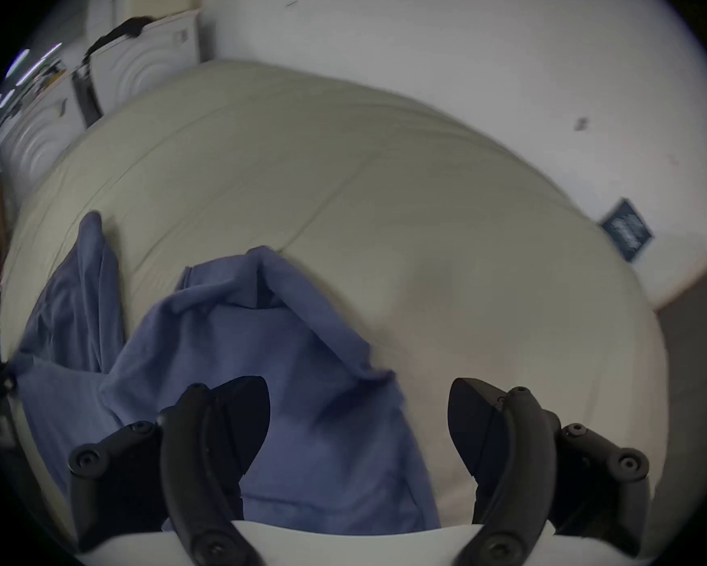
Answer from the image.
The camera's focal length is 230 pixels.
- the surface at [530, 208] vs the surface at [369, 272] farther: the surface at [530, 208]
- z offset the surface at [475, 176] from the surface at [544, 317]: 10.4 cm
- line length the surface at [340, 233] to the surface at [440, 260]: 9.0 cm
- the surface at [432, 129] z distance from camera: 34.6 cm
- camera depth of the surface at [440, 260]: 19.2 cm
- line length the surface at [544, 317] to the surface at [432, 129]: 36.4 cm
